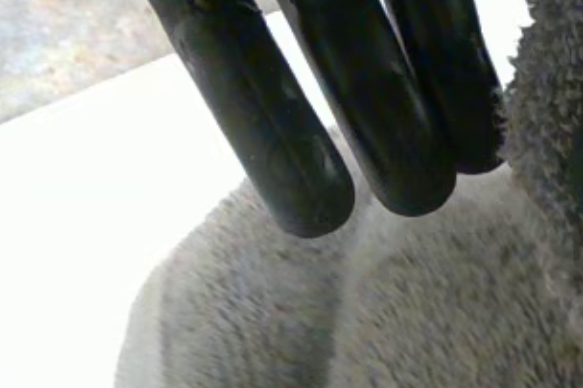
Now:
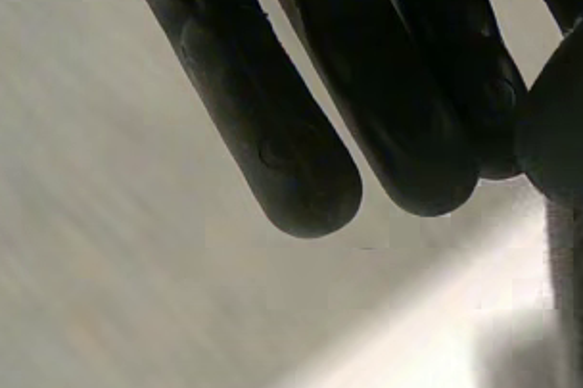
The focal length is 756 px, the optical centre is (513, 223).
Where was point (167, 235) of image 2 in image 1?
out of view
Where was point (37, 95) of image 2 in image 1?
out of view
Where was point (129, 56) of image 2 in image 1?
out of view
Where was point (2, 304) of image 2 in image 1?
out of view
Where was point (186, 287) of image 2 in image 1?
out of view
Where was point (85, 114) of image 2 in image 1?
out of view
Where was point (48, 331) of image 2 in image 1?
out of view
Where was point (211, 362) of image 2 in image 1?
out of view
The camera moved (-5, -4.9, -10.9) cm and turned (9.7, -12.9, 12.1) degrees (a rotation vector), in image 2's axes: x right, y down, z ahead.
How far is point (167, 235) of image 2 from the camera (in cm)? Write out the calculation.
In image 1: out of view, so can't triangulate
Depth: about 67.9 cm
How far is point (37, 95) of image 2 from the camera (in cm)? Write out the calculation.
In image 1: out of view, so can't triangulate
Depth: about 63.0 cm
